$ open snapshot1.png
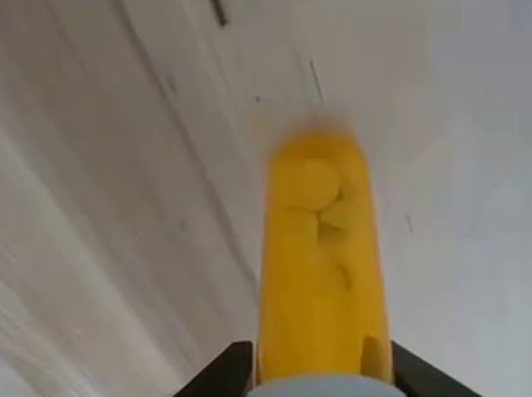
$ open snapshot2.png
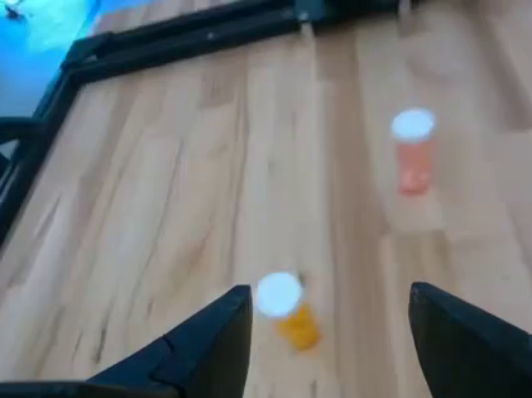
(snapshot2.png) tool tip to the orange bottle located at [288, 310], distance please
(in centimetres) 10.6
